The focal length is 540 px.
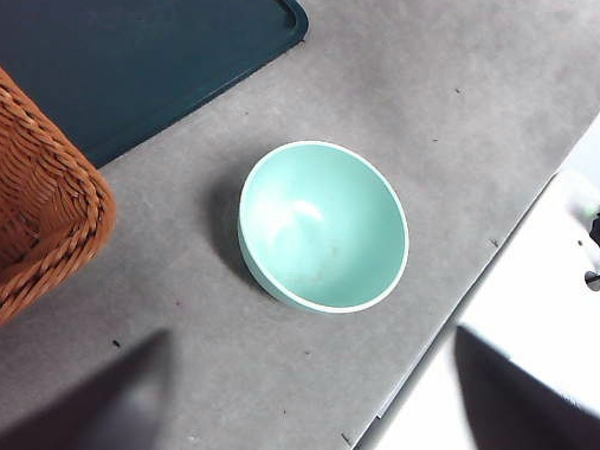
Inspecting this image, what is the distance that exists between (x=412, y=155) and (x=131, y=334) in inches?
10.97

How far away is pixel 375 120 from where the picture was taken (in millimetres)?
475

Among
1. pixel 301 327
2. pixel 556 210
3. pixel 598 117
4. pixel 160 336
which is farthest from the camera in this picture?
pixel 598 117

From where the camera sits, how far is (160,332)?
339mm

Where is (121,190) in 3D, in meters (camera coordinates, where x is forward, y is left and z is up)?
(0.364, 0.120, 0.024)

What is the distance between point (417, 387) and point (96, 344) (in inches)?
8.67

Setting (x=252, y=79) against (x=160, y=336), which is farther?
(x=252, y=79)

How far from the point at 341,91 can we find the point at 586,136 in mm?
295

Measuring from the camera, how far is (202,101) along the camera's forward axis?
0.41 m

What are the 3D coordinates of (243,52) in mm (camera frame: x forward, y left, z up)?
(444, 47, 143)

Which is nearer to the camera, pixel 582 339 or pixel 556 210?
pixel 582 339

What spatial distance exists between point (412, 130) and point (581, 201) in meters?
0.19

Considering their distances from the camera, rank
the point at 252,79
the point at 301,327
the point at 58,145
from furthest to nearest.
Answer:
the point at 252,79
the point at 301,327
the point at 58,145

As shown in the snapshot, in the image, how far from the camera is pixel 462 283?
1.447 feet

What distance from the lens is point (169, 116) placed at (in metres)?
0.40

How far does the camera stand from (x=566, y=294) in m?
0.48

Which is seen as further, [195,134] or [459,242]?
[459,242]

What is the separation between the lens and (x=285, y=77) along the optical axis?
0.45 meters

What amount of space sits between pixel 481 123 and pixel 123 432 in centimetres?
49.4

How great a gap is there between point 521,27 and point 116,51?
1.494 feet

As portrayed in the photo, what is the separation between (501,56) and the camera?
1.892 ft

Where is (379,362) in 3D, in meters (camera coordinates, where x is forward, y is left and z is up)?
(0.387, -0.057, -0.099)

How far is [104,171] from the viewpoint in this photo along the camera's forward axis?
36.5 centimetres
